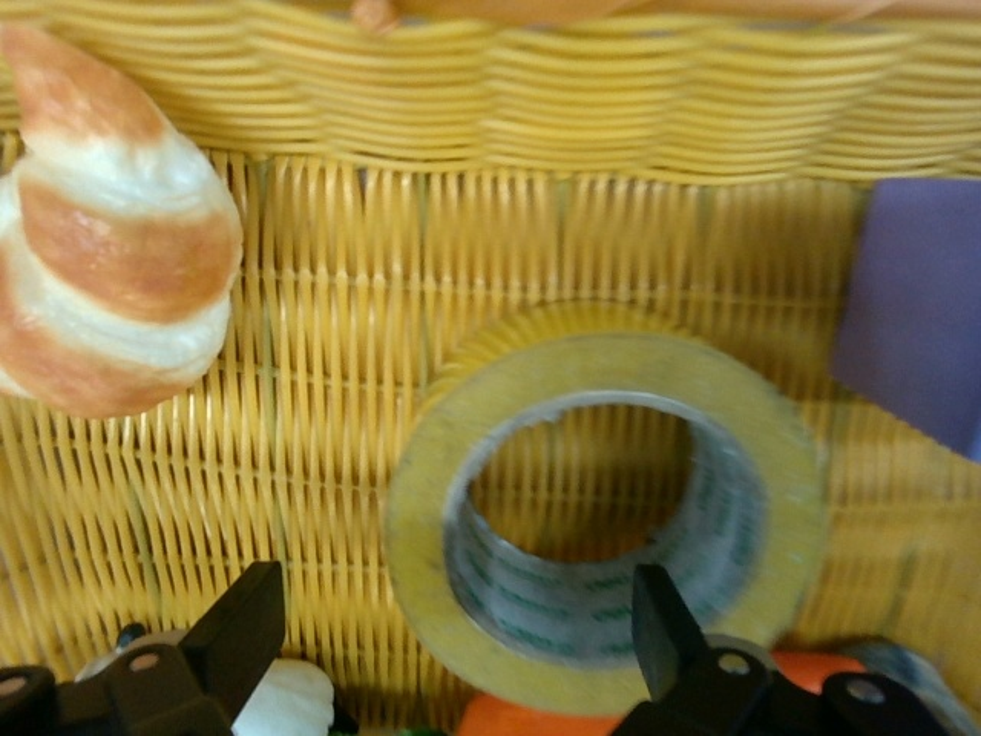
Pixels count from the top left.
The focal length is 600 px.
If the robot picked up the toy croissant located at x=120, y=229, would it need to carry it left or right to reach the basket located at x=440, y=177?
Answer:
Right
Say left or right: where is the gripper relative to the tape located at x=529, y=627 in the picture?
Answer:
Left
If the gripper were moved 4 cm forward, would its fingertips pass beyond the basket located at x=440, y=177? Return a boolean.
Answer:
True
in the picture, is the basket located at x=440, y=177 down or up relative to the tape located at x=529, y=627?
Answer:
Up
